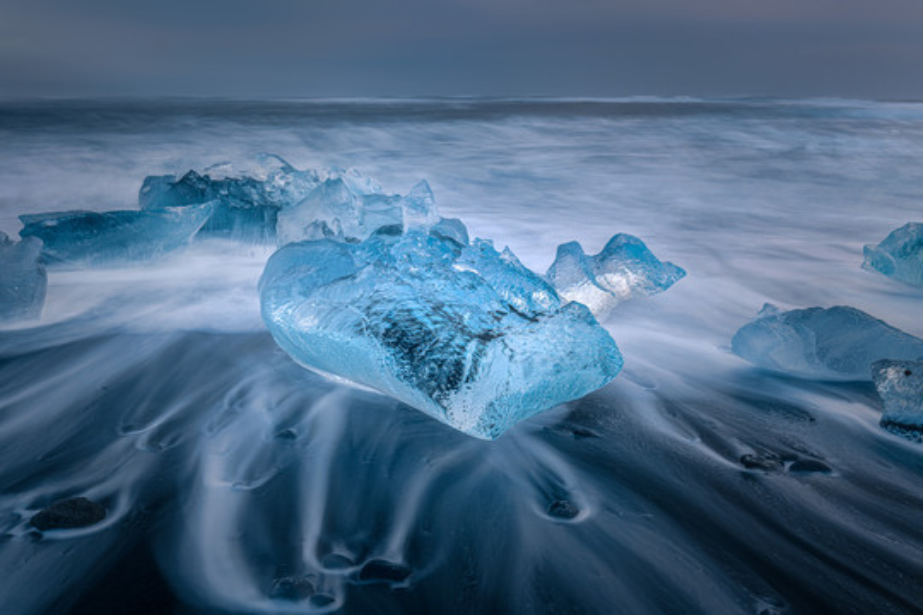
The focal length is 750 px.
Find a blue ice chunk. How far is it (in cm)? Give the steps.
Location: (435, 327)
Opposite edges: (260, 282), (616, 371)
Apparent size = sqrt((616 - 260)**2 + (371 - 282)**2) = 367 px
Physical size ~ 85.0 cm
Depth = focal length * physical size / apparent size = 750 * 85.0 / 367 = 173.7 cm
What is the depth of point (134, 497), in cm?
146.8
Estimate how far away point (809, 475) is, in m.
1.59
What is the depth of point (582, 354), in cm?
169.0
